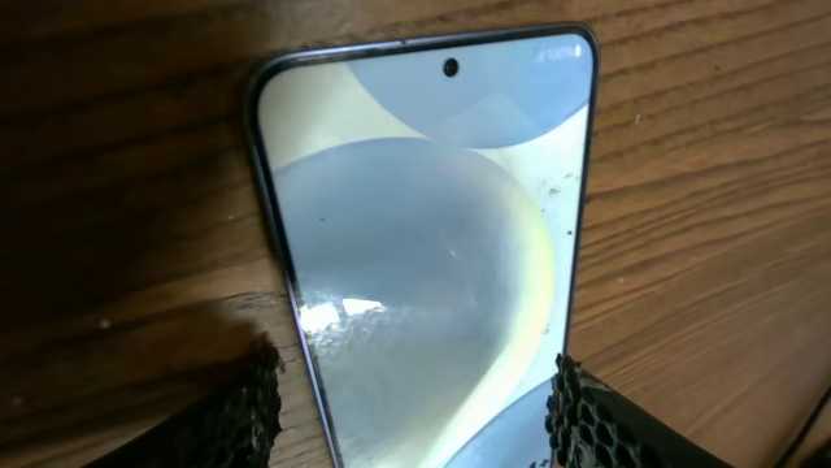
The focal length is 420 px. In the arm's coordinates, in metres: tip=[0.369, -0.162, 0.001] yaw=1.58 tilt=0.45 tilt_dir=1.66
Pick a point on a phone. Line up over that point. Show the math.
Phone: at (420, 135)
Spot straight below the gripper: (393, 354)
Error right in the picture ≈ 0.006 m
Error up in the picture ≈ 0.053 m
Picture right, in the arm's axes = (cos(yaw), sin(yaw)) = (cos(1.58), sin(1.58)) = (-0.009, 1.000)
Picture up, in the arm's axes = (-sin(yaw), cos(yaw)) = (-1.000, -0.009)
Move = error right · picture right + error up · picture up = 0.006 · (-0.009, 1.000) + 0.053 · (-1.000, -0.009) = (-0.053, 0.006) m
New position = tip + move = (0.369, -0.162) + (-0.053, 0.006) = (0.316, -0.156) m
Distance to move = √((-0.053)² + 0.006²) = 0.053 m
Lined up to begin with (within 0.02 m)? 0.053 ≥ 0.02, so no
